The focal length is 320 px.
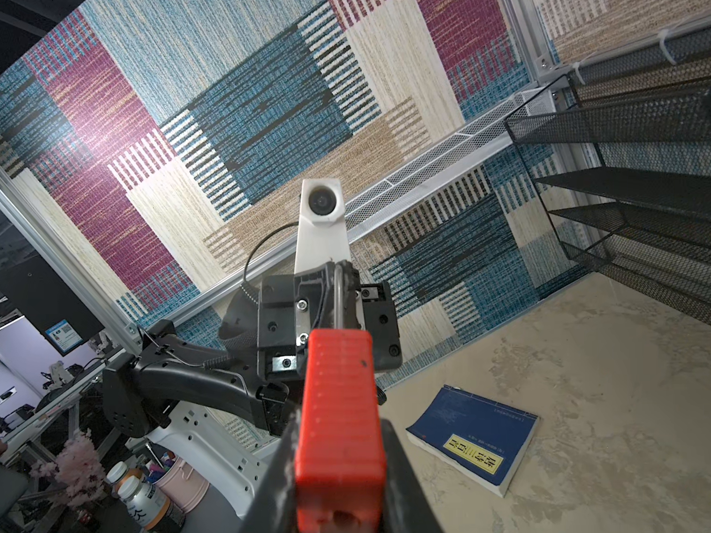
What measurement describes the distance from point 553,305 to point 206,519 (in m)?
0.885

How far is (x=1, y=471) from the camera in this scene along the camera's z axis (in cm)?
190.5

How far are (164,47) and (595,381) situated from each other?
91.7 cm

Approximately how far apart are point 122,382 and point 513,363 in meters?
0.642

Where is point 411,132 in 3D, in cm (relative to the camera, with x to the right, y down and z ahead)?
(11.2, -25.7, 65.4)

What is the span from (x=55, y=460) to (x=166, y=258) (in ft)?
10.032

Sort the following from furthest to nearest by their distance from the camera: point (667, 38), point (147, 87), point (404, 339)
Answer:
point (404, 339)
point (147, 87)
point (667, 38)

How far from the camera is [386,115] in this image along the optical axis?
639 millimetres

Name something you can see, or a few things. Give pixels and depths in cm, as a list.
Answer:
- shackle [336,301]: 15.8 cm

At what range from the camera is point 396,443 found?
8.3 centimetres

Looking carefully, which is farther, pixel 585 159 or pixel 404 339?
pixel 404 339

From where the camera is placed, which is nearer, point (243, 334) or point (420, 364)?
point (243, 334)

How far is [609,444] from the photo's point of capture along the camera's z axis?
44.5cm

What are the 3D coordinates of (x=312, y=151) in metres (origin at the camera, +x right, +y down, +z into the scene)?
(-0.090, -0.221, 0.645)

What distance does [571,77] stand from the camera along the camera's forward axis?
542mm

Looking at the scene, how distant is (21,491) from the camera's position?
1902 mm

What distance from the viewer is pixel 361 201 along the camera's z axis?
25.80 inches

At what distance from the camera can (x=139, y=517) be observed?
0.687 m
